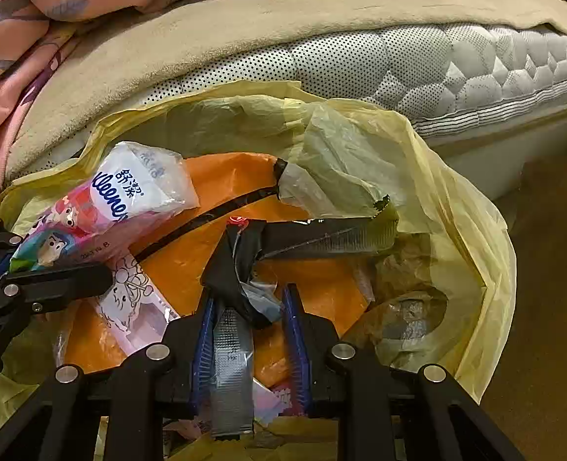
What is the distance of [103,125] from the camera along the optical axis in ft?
0.480

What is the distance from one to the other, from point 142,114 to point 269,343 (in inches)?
5.50

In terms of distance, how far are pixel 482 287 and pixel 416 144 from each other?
6.3 cm

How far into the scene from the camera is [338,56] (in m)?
0.177

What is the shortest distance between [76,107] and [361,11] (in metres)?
0.213

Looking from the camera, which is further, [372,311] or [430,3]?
[430,3]

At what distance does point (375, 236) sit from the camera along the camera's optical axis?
0.372 ft

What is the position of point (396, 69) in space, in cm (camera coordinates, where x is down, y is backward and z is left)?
(-11.9, -19.5, -8.8)

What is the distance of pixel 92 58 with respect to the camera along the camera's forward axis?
0.549ft

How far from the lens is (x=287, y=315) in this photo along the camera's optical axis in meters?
0.101

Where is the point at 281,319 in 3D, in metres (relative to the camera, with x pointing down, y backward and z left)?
(0.032, -0.108, 0.000)

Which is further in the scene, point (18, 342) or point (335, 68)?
point (335, 68)

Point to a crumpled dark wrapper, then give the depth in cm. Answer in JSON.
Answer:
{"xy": [244, 277], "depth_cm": 11.1}

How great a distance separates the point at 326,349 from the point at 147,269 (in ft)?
0.283

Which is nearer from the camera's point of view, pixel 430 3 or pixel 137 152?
pixel 137 152

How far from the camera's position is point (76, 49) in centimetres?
18.2

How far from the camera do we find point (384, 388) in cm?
6.5

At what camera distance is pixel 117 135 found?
15.3cm
